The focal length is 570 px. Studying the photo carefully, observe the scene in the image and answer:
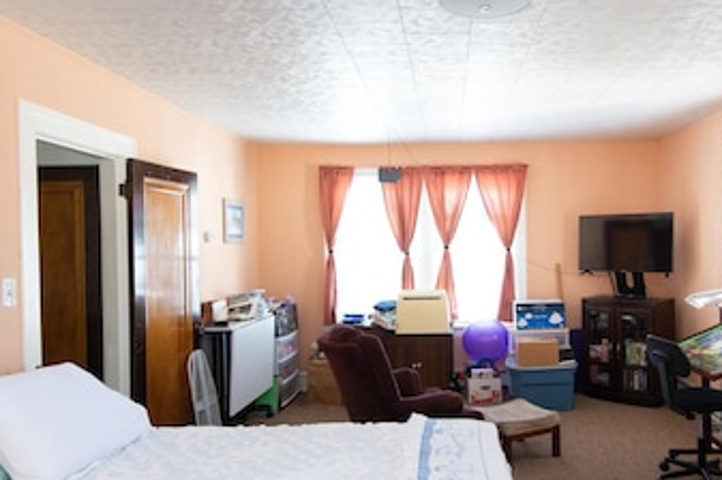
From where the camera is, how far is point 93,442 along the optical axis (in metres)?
2.54

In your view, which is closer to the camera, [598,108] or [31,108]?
[31,108]

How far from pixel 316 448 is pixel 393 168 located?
13.5 ft

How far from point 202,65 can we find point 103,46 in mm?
527

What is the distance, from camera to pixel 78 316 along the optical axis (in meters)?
4.22

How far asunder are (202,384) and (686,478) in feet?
11.6

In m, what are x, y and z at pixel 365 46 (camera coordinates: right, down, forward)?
(0.05, -1.07, 3.24)

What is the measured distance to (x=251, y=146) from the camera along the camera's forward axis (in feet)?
21.3

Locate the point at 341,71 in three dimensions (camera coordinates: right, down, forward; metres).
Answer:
(-0.09, -1.07, 3.74)

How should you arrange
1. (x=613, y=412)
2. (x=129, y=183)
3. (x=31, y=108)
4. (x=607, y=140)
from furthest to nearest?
(x=607, y=140), (x=613, y=412), (x=129, y=183), (x=31, y=108)

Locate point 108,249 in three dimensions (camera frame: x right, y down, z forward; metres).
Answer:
(-1.59, 0.07, 4.10)

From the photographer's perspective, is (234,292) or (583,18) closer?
(583,18)

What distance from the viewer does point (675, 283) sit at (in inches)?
215

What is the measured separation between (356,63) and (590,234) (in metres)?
3.39

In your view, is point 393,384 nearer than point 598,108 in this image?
Yes

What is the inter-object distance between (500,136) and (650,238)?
6.03 ft

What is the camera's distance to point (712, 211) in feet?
15.5

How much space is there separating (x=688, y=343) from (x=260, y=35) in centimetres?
329

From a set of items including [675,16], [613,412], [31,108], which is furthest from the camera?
[613,412]

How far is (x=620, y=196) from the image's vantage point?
5.91 metres

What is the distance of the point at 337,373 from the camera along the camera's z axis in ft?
12.3

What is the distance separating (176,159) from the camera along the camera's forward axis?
192 inches

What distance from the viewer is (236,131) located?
5.88m
